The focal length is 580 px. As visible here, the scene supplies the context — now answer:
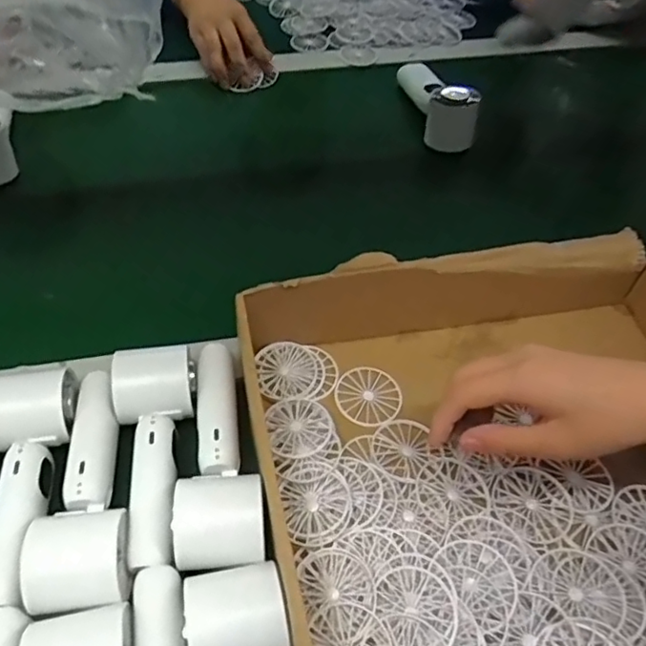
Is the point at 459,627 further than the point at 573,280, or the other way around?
the point at 573,280

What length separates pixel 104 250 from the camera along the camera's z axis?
64.6 cm

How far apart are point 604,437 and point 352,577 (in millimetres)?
167

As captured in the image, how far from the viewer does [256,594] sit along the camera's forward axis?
1.075ft

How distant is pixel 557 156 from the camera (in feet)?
2.48

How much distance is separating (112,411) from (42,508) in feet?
0.24

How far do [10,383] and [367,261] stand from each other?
0.27m

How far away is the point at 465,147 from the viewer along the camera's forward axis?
25.96 inches

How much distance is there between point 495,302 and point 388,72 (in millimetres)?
404

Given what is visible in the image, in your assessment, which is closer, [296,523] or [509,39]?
[296,523]

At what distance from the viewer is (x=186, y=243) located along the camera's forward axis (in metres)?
0.67

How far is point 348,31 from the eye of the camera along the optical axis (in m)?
0.80

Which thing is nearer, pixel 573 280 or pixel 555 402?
pixel 555 402

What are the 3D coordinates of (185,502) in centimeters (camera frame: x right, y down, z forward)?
(-8.5, 11.0, 35.2)

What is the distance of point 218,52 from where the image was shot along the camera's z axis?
69.8 centimetres

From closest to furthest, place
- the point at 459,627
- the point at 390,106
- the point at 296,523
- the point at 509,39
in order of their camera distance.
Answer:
the point at 459,627
the point at 296,523
the point at 390,106
the point at 509,39

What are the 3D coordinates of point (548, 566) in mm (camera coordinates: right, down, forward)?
(137, 149, 369)

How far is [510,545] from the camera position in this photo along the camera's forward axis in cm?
37.8

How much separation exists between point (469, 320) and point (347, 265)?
13.6 cm

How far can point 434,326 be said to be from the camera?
1.629 ft

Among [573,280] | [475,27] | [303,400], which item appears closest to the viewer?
[303,400]

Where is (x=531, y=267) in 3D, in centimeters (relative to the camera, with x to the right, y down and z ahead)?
(16.4, -4.4, 47.1)

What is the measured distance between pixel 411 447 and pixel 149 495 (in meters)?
0.19
